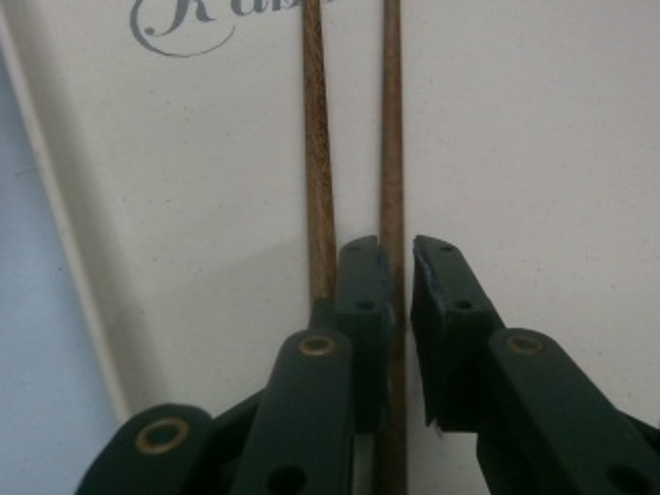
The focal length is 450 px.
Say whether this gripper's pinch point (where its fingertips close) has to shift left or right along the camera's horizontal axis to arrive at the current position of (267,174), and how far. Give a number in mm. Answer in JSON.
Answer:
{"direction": "left", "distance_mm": 32}

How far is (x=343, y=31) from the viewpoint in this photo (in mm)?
144

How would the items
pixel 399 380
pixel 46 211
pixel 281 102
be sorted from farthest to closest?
pixel 281 102
pixel 46 211
pixel 399 380

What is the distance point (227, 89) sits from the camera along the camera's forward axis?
129 mm

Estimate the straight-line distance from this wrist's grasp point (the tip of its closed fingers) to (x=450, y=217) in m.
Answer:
0.029

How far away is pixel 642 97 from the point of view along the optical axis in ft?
0.520

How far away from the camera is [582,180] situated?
140 millimetres

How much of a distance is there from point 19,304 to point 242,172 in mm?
59

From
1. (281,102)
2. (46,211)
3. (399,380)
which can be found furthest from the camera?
(281,102)

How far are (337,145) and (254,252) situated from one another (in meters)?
0.040

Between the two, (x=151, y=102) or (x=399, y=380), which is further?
(x=151, y=102)

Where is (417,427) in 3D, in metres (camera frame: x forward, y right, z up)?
(0.094, 0.019, -0.039)

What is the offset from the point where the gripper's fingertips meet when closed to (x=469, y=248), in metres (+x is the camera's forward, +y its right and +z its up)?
(0.011, 0.024, 0.007)

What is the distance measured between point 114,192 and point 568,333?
0.125 meters

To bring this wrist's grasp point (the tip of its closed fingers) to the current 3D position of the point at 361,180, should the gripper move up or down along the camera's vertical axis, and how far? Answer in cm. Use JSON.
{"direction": "up", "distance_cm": 2.6}

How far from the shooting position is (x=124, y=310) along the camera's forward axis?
0.338 ft

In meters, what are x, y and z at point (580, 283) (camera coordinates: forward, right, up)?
(0.127, 0.073, -0.011)

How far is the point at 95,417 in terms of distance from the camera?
9.7cm

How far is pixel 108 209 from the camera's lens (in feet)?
0.363

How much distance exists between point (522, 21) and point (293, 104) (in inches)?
3.80

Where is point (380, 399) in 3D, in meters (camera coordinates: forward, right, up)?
(0.076, 0.009, -0.026)

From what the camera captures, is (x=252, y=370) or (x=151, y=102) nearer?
(x=252, y=370)

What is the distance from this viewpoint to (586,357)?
0.390ft

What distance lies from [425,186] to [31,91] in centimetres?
10.2

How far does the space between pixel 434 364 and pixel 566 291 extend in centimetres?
6.8

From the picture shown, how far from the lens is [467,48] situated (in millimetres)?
151

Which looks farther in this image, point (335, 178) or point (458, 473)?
point (335, 178)
